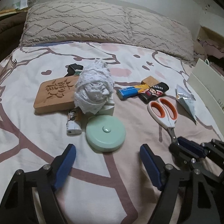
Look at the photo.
From the camera's viewpoint, the farther of the green disc at (106, 133) and the surface at (136, 41) is the surface at (136, 41).
From the green disc at (106, 133) to the surface at (22, 90) it is 7.0 inches.
Straight-line distance, the surface at (29, 99) to the surface at (72, 73): 3.8 inches.
The surface at (80, 112) lies at a distance from the surface at (133, 187) of about 4.5 inches.
The distance from the camera to the surface at (80, 112) comes out to 5.5 inches.
The distance from the camera to the surface at (29, 99) comes out to 5.4 inches.
The z-distance from the camera to the surface at (133, 187) is 3.6 inches.
Weighing the surface at (56, 127) against the surface at (72, 73) for camera distance, the nearer is the surface at (56, 127).
